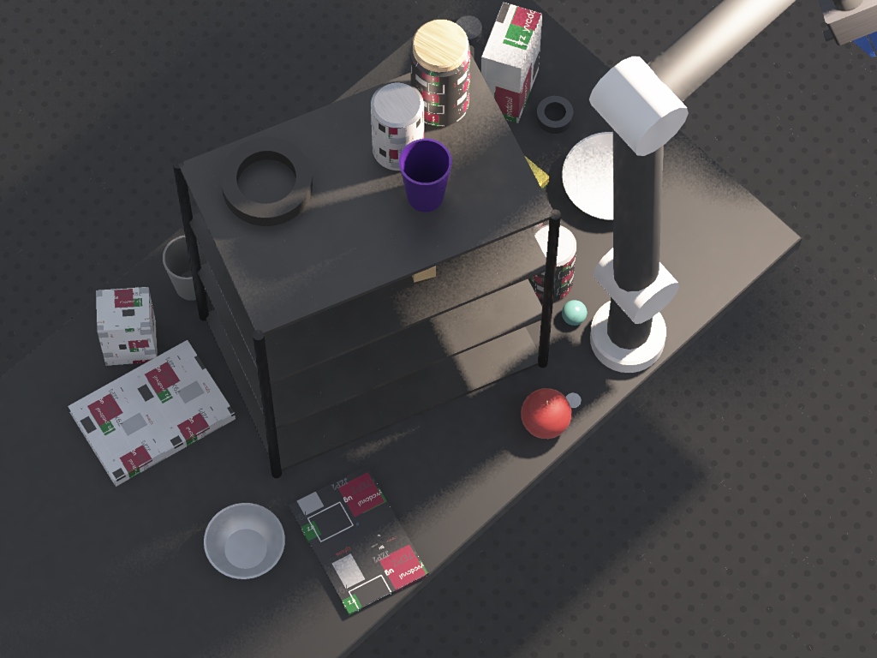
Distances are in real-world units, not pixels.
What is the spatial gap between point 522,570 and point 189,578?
0.980m

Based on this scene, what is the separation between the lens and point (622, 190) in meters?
3.587

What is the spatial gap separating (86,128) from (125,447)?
1272mm

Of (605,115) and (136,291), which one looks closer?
(605,115)

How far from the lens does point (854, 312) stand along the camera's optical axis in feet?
16.361

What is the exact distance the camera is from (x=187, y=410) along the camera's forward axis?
13.177ft

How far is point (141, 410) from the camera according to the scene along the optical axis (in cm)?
401.6

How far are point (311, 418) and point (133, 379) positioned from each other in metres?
0.257

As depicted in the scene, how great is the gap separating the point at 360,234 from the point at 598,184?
0.646 m

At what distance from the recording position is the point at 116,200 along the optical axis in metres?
5.076

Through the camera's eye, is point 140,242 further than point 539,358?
Yes

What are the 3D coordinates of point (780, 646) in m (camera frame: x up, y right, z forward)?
(-0.523, 0.563, 4.732)

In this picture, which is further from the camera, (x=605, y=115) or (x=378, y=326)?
(x=378, y=326)

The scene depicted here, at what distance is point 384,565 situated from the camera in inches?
154.85

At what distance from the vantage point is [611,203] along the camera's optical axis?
4.174 m

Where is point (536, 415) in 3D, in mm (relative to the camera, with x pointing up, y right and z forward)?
(-120, 136, 3974)

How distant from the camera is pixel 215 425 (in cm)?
401.4

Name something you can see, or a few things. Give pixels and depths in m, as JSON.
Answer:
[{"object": "can", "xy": [395, 121], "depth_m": 3.569}, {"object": "cap", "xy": [471, 28], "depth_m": 4.280}]
